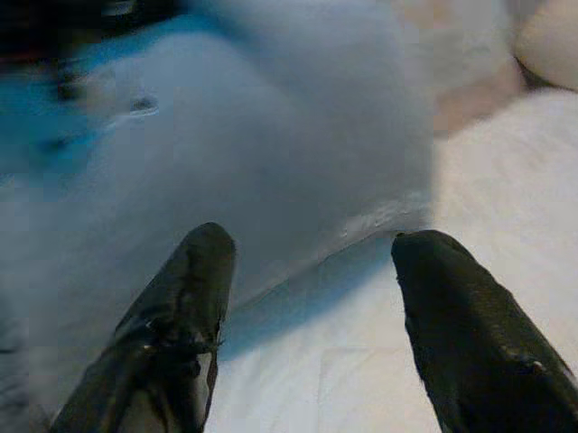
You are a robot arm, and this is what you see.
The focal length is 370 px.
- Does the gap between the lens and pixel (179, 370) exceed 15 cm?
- No
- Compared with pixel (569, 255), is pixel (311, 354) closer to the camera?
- Yes
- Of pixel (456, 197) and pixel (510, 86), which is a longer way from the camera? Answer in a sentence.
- Between pixel (510, 86) and pixel (456, 197), the one that lies farther from the camera is pixel (510, 86).
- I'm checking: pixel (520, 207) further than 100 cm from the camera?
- No
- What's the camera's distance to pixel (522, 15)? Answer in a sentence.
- The distance between the lens and pixel (522, 15) is 86.7 cm.
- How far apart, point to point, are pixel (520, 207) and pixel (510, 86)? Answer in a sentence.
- The Euclidean distance from pixel (520, 207) to pixel (510, 86) measures 56.7 cm.
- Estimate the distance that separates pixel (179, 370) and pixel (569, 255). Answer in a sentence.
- The straight-line distance between pixel (179, 370) and pixel (569, 255) is 44.3 cm.
